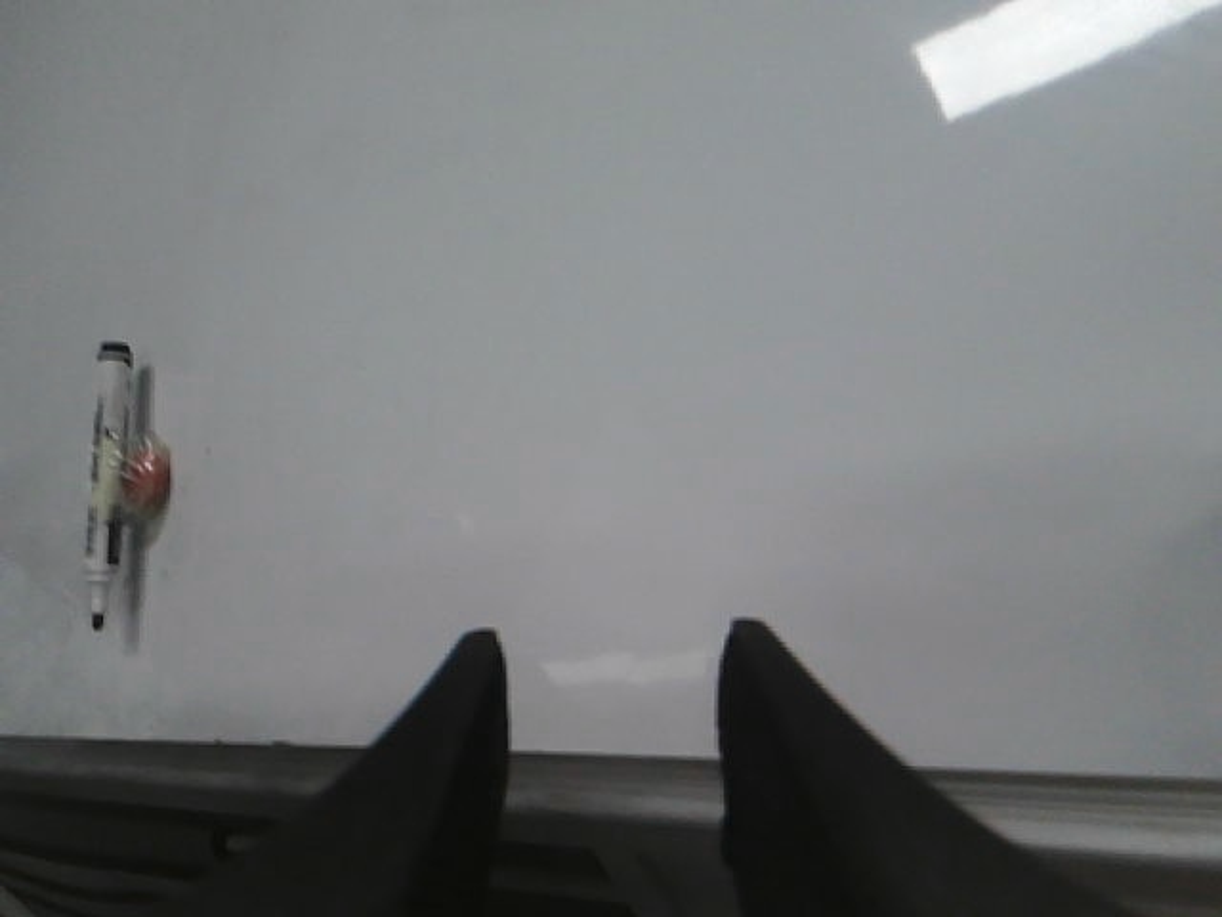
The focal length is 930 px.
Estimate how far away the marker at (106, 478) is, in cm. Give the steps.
True span ≈ 13.9 cm
Edge pixels: (99, 629), (114, 343)
Span in pixels = sqrt((114 - 99)^2 + (629 - 343)^2) = 286 px
Depth = focal length * true span / span in pixels = 930 * 13.9 / 286 = 45.2 cm
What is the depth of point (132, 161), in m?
0.485
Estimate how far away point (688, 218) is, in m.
0.306
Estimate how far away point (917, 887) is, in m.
0.064
